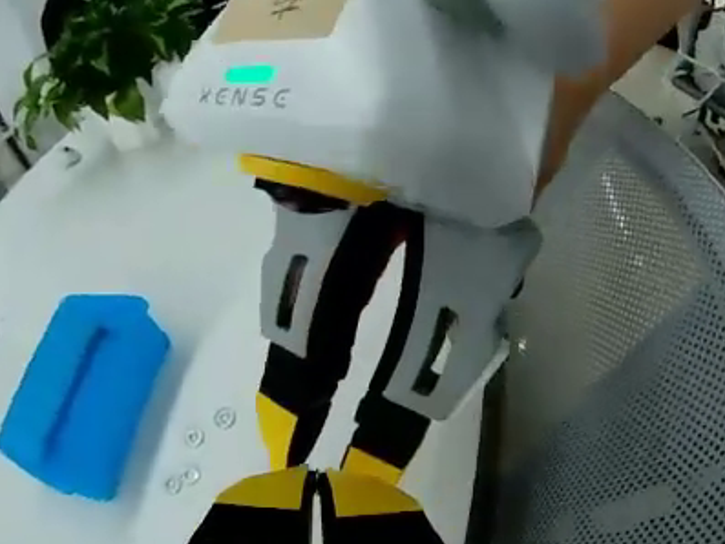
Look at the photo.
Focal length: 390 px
<question>depth from camera for the potted plant at pixel (x=110, y=53)
Answer in a sentence.</question>
<answer>The depth of the potted plant at pixel (x=110, y=53) is 41.6 cm.</answer>
<question>what is distance of the container at pixel (x=84, y=391) to the camera
Answer in a sentence.</question>
<answer>The depth of the container at pixel (x=84, y=391) is 27.3 cm.</answer>
<question>Estimate the distance from the camera to the spot at (x=271, y=298). Answer in a sentence.</question>
<answer>In camera coordinates, the spot at (x=271, y=298) has a depth of 12.8 cm.</answer>
<question>Where along the depth axis is the spot at (x=422, y=252), counting from the camera? Answer in a sentence.</question>
<answer>The spot at (x=422, y=252) lies at roughly 10.3 cm from the camera.</answer>
<question>Tell me the distance from the camera to the spot at (x=163, y=159). Answer in a sentence.</question>
<answer>As far as I can tell, the spot at (x=163, y=159) is 54.3 cm from the camera.</answer>
<question>how far away is the spot at (x=139, y=62) from the camera in this shot
Answer in a sentence.</question>
<answer>The z-distance from the camera to the spot at (x=139, y=62) is 47.5 cm.</answer>
<question>From the camera, how far is the spot at (x=147, y=225)? Answer in a sentence.</question>
<answer>Seen from the camera, the spot at (x=147, y=225) lies at a depth of 42.8 cm.</answer>
<question>the depth at the spot at (x=409, y=406)? Answer in a sentence.</question>
<answer>The depth of the spot at (x=409, y=406) is 11.0 cm.</answer>
